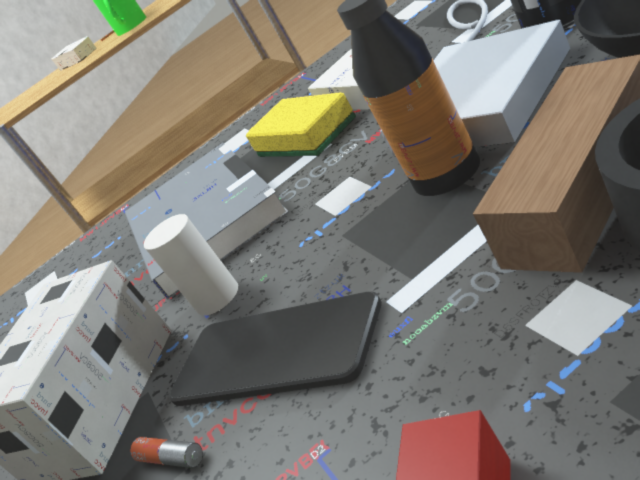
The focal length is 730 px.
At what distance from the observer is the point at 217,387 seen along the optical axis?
462 mm

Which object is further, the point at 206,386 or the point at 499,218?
the point at 206,386

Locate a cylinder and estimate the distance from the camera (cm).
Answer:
[191, 264], 53.0 cm

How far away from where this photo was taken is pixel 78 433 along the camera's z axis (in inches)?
18.06

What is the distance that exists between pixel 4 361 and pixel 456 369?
297 millimetres

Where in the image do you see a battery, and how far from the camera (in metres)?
(167, 452), 0.428 metres

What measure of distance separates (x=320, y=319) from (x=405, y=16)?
511mm

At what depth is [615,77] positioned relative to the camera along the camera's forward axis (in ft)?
1.444

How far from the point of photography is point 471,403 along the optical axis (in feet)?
1.182

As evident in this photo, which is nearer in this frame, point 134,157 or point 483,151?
point 483,151

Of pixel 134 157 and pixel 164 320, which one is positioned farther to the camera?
pixel 134 157

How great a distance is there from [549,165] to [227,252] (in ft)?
0.973

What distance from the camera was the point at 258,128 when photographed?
0.728 m

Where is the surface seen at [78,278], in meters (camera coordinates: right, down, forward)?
(-0.175, 0.028, 0.530)

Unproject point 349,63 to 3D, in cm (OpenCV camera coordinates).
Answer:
(3.0, -17.8, 74.1)

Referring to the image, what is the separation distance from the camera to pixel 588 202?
0.396 m

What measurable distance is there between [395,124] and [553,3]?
8.60 inches

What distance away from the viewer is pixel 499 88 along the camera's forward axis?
539mm

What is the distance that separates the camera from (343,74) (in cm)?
72.5
